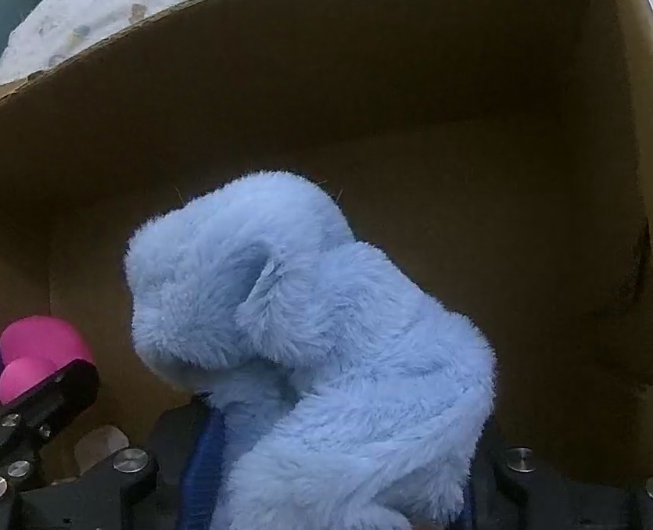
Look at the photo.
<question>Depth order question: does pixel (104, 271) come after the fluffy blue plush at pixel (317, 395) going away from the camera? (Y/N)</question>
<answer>Y</answer>
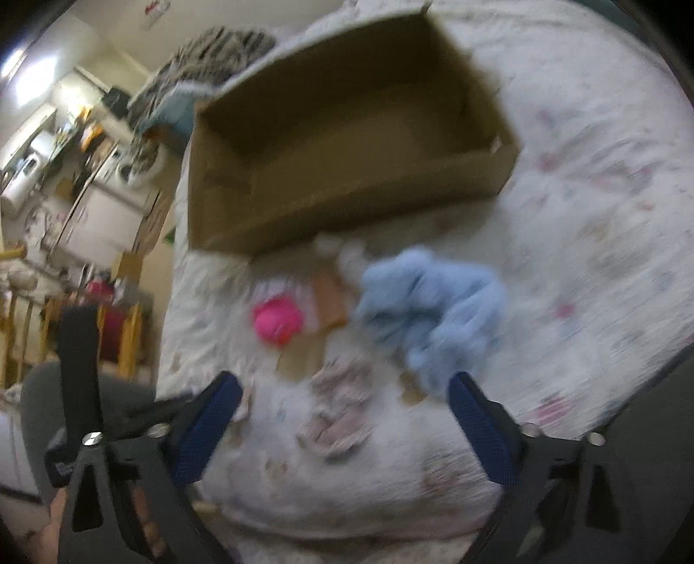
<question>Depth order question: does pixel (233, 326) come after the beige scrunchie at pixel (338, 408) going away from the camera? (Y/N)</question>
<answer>Y</answer>
